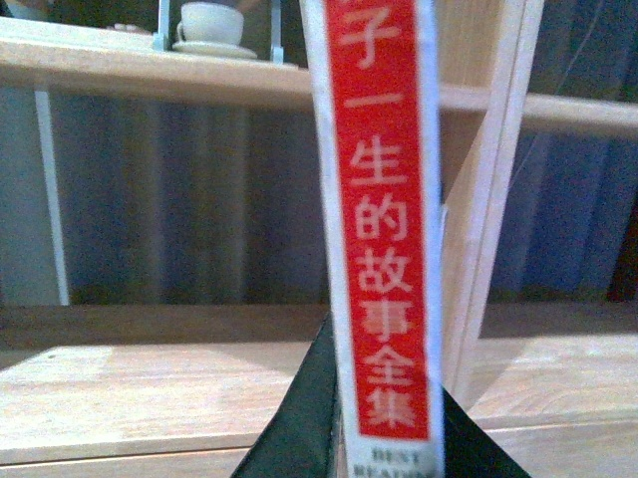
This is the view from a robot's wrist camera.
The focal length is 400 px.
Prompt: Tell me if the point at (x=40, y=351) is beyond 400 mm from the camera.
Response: yes

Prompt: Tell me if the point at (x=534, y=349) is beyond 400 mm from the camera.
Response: yes

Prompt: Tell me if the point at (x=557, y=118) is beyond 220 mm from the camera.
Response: yes

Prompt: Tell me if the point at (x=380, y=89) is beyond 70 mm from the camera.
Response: no

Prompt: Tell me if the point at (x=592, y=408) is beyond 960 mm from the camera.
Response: no

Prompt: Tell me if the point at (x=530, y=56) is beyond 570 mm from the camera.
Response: no

